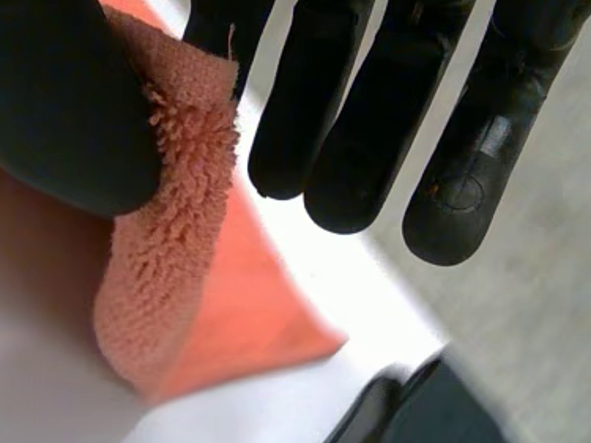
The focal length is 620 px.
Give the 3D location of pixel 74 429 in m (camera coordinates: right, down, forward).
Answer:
(-0.085, 0.080, 0.231)

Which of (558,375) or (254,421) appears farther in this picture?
(558,375)

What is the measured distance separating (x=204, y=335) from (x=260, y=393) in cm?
4.6

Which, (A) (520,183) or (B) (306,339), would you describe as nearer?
(B) (306,339)

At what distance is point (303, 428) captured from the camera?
34.8 centimetres

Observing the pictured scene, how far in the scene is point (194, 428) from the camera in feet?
0.925

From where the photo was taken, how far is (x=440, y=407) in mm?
326

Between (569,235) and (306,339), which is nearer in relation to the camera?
(306,339)

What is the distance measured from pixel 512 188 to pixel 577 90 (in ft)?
0.351

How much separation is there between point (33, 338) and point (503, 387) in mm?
541

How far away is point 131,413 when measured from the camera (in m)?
0.259

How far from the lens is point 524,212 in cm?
63.5

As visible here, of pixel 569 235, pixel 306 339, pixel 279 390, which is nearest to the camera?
pixel 279 390

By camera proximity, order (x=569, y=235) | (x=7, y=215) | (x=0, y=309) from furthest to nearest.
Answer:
(x=569, y=235), (x=7, y=215), (x=0, y=309)

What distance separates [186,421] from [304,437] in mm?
88

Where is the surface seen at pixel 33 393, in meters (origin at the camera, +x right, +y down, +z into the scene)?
(-0.100, 0.065, 0.228)

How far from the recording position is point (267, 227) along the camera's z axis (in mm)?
491

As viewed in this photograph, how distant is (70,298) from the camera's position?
0.275 m

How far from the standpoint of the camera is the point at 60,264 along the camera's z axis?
0.286 meters

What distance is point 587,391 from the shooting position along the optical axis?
63.0cm

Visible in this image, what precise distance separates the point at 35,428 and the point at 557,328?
1.802 feet

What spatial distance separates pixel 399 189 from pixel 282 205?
0.564 ft

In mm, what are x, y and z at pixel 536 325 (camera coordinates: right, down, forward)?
(244, 106, 641)
